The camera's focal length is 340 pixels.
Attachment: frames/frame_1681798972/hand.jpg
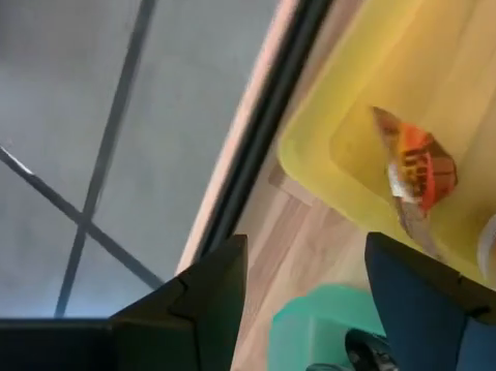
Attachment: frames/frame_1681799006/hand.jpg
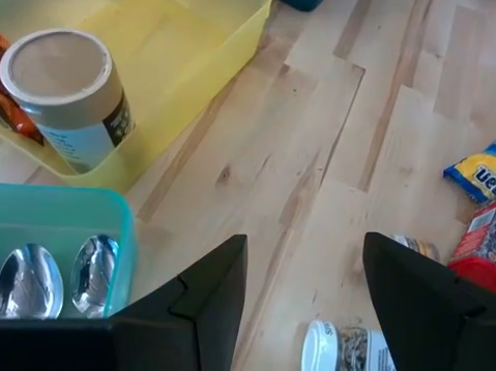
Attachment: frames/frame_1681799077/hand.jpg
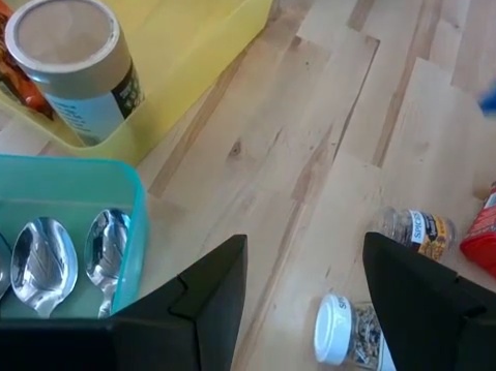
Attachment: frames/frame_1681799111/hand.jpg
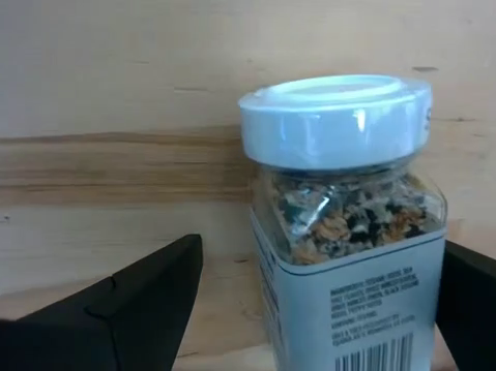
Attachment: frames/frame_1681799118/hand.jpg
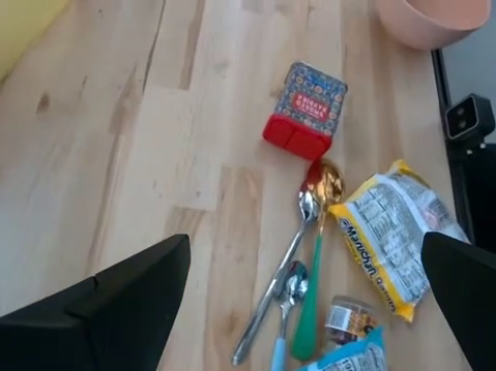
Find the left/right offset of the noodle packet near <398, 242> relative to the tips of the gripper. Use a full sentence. The lateral offset of the noodle packet near <398, 242> from the gripper fingertips is 10.3 cm right.
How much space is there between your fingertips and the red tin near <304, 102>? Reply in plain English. Distance from the fingertips to the red tin near <304, 102>: 25.0 cm.
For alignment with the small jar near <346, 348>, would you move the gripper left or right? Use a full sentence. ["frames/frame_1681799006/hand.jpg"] To grasp the small jar near <346, 348>, the jaws have to slide right.
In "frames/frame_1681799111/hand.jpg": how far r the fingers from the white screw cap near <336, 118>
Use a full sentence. The white screw cap near <336, 118> is located 5.8 cm from the end effector's fingertips.
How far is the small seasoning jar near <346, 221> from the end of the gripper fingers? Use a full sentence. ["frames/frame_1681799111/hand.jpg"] The small seasoning jar near <346, 221> sits 4.1 cm from the gripper's fingertips.
